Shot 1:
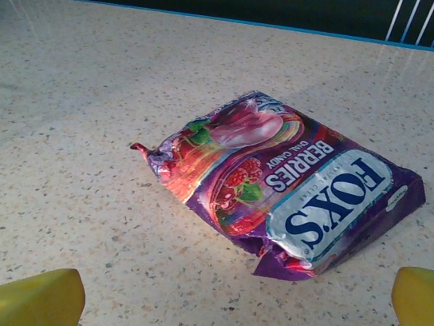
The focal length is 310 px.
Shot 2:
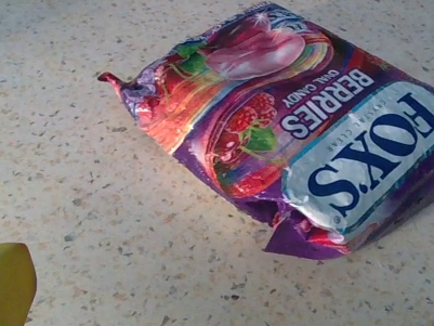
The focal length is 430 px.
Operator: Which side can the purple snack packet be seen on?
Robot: right
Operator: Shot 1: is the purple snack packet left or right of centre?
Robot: right
